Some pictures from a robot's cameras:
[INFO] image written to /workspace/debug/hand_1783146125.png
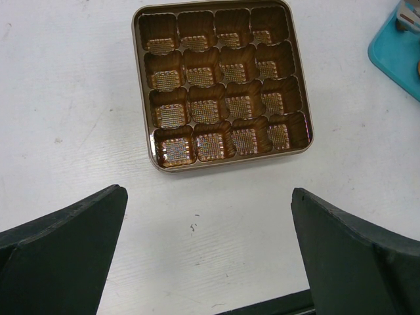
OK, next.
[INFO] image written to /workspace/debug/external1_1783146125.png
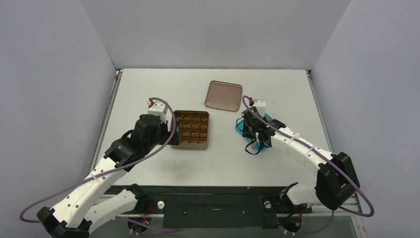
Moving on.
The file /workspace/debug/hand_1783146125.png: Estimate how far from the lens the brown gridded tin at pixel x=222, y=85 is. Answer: 0.337 m
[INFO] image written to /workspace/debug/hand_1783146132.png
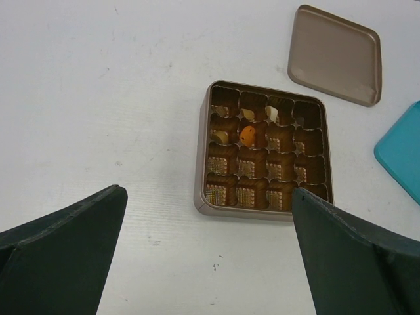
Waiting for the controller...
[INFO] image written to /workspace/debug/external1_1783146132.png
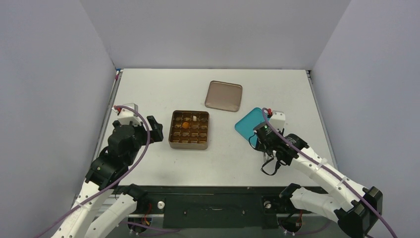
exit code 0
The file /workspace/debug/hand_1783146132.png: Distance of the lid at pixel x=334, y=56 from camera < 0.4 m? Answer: nope
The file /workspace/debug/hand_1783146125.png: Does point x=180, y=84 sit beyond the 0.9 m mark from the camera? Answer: nope
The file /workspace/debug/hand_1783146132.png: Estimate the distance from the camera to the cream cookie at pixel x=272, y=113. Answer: 0.433 m
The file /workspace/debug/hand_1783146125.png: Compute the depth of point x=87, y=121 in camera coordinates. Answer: 0.347 m
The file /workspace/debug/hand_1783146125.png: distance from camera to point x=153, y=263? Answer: 0.339 m
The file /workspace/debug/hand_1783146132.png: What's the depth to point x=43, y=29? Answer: 0.437 m
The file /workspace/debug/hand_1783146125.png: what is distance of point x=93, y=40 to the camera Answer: 0.357 m
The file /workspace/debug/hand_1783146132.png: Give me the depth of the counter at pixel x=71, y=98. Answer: 0.411 m
